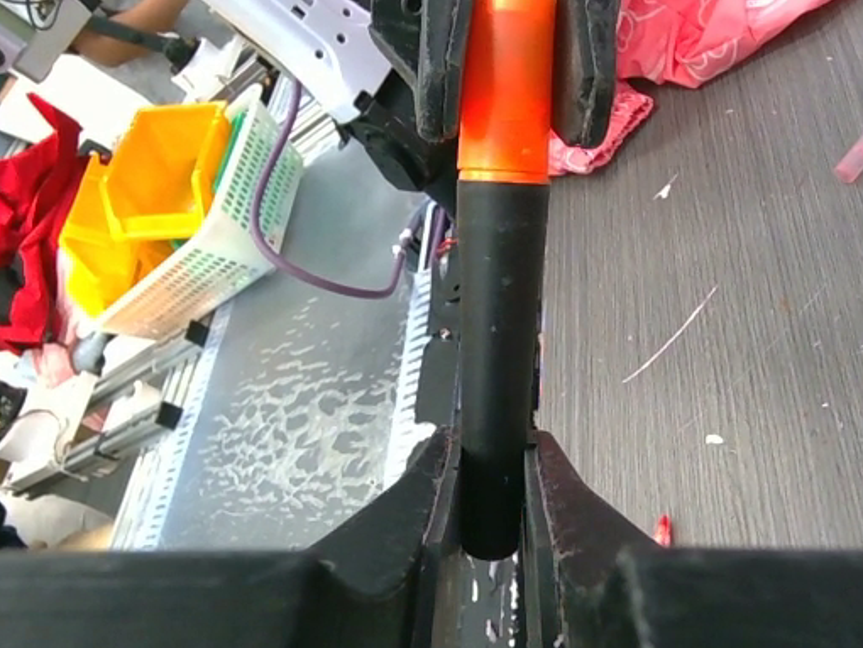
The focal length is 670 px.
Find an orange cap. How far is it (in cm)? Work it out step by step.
Pixel: (508, 76)
Endpoints: (465, 75), (553, 81)
Size in pixels = √((553 − 465)² + (81 − 75)²) = 88 px
True size ≈ 1.4 cm
Depth = focal length × true size ÷ size in pixels = 670 × 1.4 ÷ 88 = 10.7 cm
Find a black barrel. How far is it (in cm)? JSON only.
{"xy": [491, 340], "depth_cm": 11.6}
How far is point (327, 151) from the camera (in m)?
0.870
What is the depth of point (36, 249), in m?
1.220
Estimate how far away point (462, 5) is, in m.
0.103
